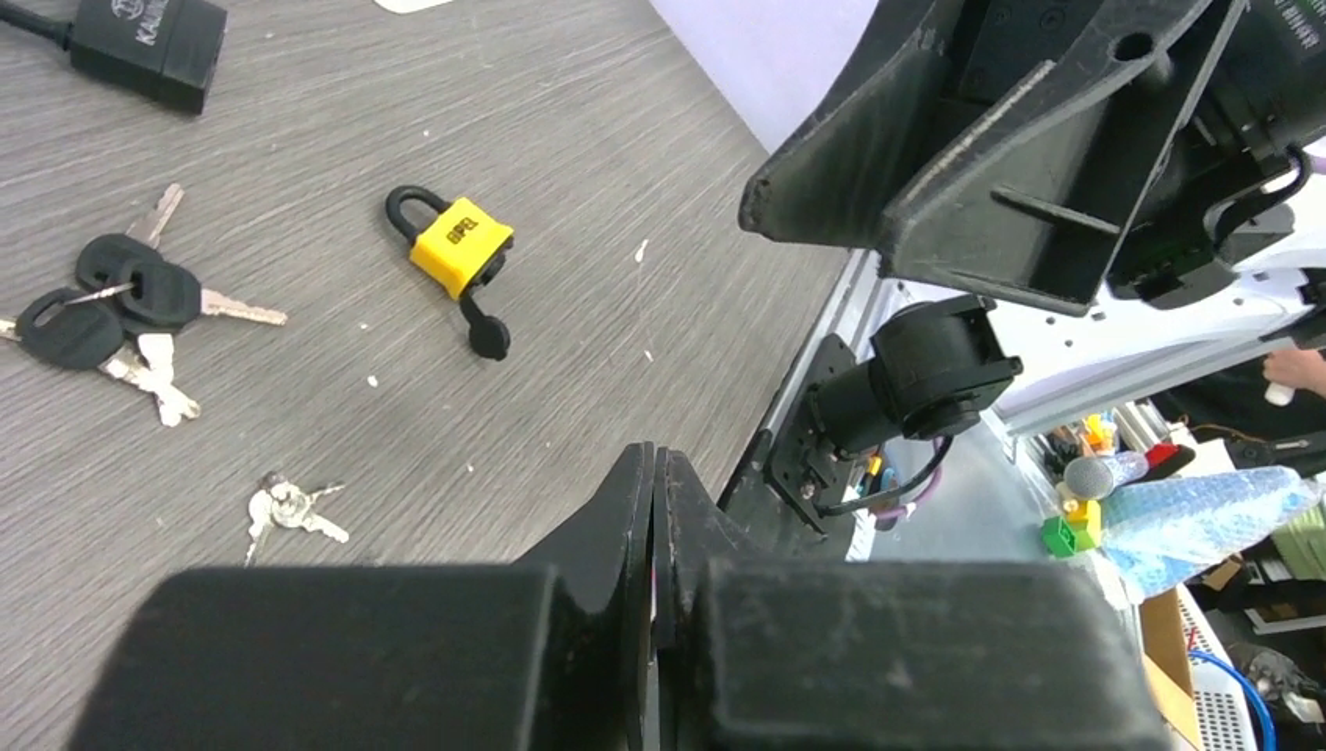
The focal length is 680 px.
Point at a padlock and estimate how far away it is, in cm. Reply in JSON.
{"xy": [462, 243], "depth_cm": 35.7}
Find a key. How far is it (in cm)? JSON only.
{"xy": [168, 298], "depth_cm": 26.3}
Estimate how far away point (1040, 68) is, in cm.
15.8
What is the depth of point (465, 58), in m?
0.460
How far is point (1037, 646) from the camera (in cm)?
3.2
